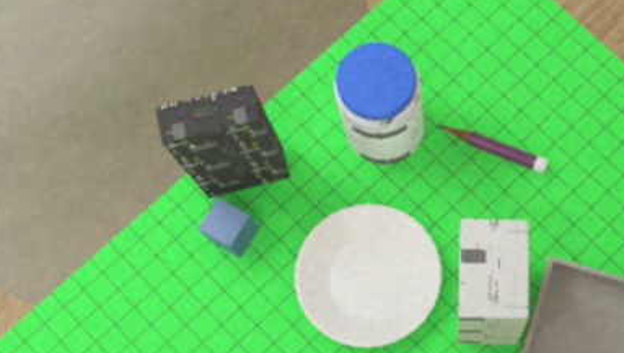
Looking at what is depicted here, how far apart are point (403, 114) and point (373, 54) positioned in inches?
2.58

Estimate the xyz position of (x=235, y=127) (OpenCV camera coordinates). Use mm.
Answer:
(-70, -45, 930)

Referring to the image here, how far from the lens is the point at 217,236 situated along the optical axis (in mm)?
1024

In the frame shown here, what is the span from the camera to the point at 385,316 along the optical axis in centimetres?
102.2

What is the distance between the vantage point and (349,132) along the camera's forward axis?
1030mm

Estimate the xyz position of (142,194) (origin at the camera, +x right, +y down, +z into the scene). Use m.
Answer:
(-0.279, 0.031, 1.677)

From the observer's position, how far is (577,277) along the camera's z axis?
100.8cm

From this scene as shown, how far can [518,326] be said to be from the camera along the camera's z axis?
0.886 metres

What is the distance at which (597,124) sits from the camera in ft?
3.480

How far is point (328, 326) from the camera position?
1012 millimetres

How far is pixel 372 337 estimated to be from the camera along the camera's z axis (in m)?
1.003

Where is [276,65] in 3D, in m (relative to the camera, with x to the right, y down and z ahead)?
(-0.058, -0.186, 1.681)

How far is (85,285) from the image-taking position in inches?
42.67
